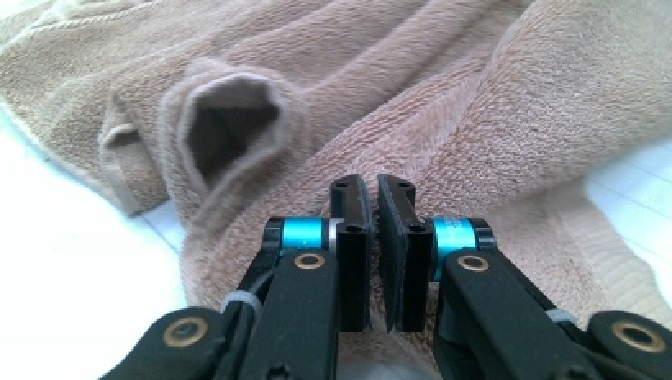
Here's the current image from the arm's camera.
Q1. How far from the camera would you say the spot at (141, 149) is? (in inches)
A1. 6.1 in

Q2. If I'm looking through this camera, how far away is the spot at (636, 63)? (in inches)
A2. 6.1 in

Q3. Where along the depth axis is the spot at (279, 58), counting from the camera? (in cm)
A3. 15.9 cm

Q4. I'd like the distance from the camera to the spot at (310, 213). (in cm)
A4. 11.5 cm

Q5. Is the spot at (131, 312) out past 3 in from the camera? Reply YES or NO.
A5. YES

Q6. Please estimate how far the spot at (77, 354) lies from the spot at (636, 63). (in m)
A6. 0.256 m

